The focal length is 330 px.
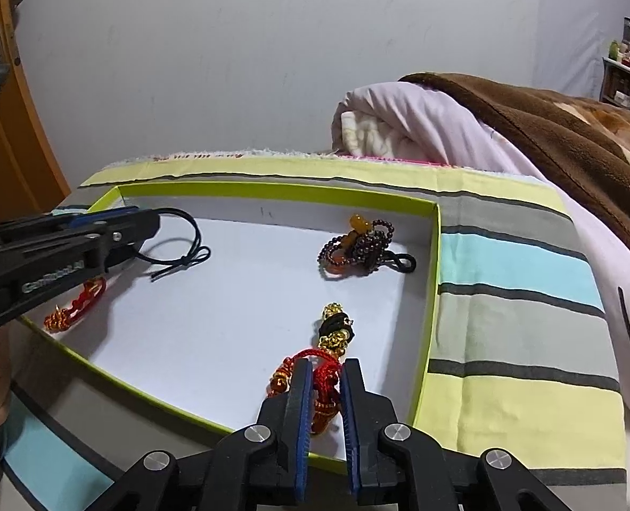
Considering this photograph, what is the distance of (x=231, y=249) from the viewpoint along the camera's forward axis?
0.722 feet

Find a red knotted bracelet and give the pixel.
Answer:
(75,306)

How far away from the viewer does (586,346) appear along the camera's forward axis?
12.8 centimetres

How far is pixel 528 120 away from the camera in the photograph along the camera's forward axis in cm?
38.0

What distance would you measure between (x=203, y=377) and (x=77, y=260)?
3.27 inches

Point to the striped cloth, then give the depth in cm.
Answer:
(501, 271), 17.5 cm

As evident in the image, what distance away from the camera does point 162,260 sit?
0.713 ft

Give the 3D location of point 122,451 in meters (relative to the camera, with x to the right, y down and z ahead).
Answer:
(-0.097, 0.094, 0.119)

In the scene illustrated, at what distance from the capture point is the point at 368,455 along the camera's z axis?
6.3cm

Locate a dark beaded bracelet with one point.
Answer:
(357, 247)

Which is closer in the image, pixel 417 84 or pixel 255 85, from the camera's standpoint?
pixel 417 84

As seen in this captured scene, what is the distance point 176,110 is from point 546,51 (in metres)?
1.727

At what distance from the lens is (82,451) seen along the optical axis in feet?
0.386

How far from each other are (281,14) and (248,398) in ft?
3.906

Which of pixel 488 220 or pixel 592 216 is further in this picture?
pixel 592 216

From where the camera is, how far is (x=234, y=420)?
0.427 feet

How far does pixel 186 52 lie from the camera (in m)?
0.916

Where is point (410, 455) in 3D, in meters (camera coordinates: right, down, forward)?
(0.020, 0.042, 0.058)

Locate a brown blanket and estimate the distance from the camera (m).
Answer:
(591, 165), 0.325 m

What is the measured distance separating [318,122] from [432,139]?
2.928 ft

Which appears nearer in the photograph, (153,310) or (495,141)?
(153,310)
